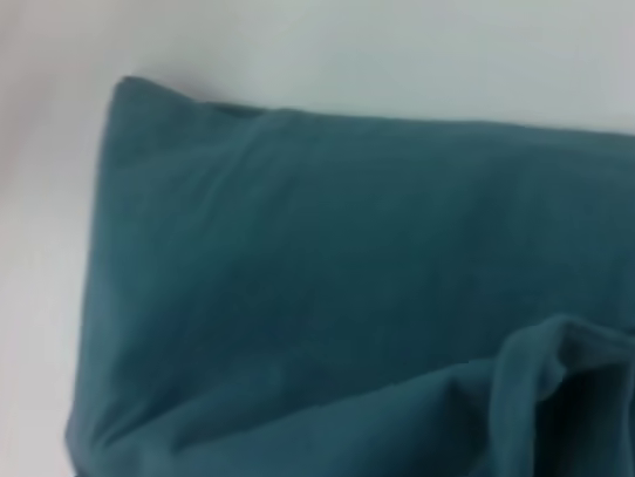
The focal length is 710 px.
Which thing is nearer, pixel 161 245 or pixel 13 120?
pixel 161 245

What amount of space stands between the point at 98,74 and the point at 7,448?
0.202 m

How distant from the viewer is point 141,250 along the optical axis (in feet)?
0.929

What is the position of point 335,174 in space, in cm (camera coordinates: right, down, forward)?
(0.7, -2.5, 27.4)

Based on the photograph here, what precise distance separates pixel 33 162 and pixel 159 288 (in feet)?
0.565

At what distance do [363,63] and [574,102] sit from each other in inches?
3.69

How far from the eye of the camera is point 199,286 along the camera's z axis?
10.63 inches

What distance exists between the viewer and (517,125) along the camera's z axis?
273mm

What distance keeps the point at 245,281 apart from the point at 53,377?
0.156 meters

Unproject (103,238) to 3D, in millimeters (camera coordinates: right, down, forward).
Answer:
(-88, 0, 295)

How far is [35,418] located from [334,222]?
205 millimetres

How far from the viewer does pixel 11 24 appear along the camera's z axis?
427 mm

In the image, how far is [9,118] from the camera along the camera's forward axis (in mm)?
414

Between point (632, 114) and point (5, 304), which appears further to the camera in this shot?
point (5, 304)

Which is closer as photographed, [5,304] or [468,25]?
[468,25]

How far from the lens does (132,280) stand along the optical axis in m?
0.278

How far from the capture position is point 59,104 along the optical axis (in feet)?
1.304

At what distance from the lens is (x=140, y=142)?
1.028 ft

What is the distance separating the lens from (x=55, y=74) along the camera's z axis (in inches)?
15.86

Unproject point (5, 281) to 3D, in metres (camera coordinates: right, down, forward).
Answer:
(-0.171, 0.024, 0.395)

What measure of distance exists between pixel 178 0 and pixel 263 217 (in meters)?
0.158
